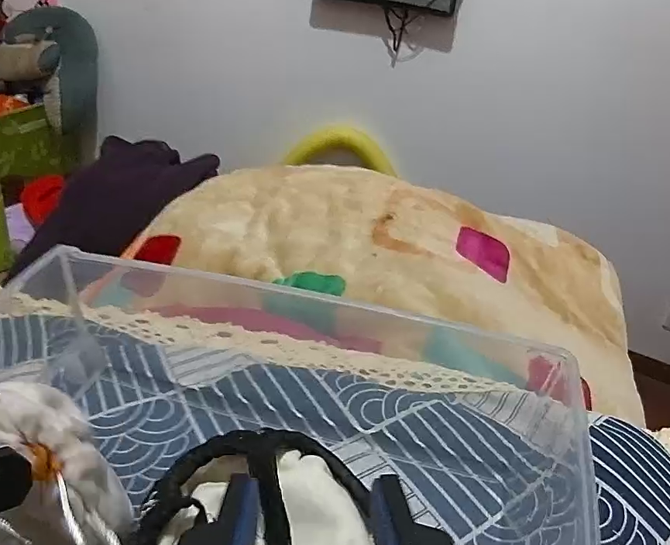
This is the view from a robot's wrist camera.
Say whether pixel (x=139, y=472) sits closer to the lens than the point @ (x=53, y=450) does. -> Nope
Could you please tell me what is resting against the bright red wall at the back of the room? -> The wall is actually white or pale grey.
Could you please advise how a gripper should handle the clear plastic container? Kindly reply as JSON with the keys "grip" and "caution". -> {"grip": "Hold it gently but firmly by a rim or side wall", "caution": "Avoid squeezing hard, as thin plastic may flex or crack, and keep it level so nothing inside spills"}
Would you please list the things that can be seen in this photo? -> In view are a clear plastic container, a blue and white patterned fabric with a lacy trim, a beige blanket with coloured patches, a dark cloth, a yellow curved object, whitish items with black edging or an orange patch, and part of a dark device with cables on the wall.
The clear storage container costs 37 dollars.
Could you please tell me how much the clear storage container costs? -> The clear storage container costs 37 dollars.
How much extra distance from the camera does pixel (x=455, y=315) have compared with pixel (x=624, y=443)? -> That's about 31.2 cm.
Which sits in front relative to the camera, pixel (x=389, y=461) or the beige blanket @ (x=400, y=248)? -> It's pixel (x=389, y=461).
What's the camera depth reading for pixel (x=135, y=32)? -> Estimated at 140.5 cm.
